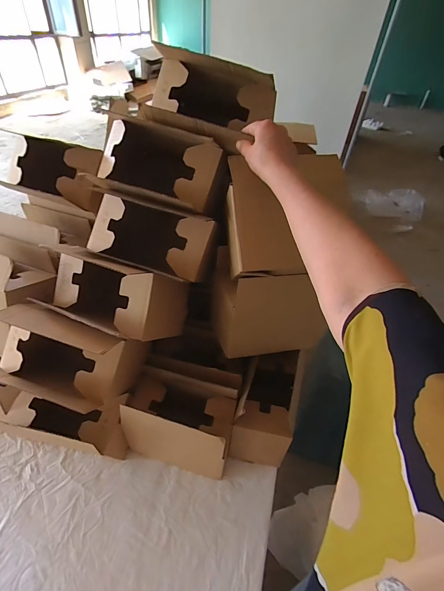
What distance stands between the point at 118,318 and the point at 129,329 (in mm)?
30

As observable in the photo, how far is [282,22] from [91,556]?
239.3 cm

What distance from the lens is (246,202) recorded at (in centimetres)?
53.3

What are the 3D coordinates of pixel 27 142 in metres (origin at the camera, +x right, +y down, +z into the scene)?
(-0.425, -0.334, 0.661)

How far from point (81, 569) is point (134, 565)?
0.099m

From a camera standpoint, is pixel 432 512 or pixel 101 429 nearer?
pixel 432 512

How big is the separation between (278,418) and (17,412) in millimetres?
551

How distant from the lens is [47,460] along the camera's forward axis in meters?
0.723

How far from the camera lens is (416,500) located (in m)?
0.215

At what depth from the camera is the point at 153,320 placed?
1.864ft

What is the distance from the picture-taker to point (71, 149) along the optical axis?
616mm

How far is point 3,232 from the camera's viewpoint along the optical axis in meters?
0.707

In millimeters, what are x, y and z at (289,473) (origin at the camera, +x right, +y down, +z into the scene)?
(294, 773, 1313)

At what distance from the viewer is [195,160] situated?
57.1 centimetres

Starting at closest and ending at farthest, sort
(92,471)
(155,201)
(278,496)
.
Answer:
(155,201) → (92,471) → (278,496)

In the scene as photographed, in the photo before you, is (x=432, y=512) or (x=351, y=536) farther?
(x=351, y=536)

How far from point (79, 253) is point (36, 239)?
0.215 metres

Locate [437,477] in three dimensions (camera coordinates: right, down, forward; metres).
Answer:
(0.140, 0.119, 0.198)

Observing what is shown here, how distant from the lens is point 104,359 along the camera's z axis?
0.554 m

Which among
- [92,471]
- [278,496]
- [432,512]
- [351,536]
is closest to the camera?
[432,512]

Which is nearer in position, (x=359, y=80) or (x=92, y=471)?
(x=92, y=471)

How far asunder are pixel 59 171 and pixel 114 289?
1.031 ft

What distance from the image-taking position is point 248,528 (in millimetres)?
644
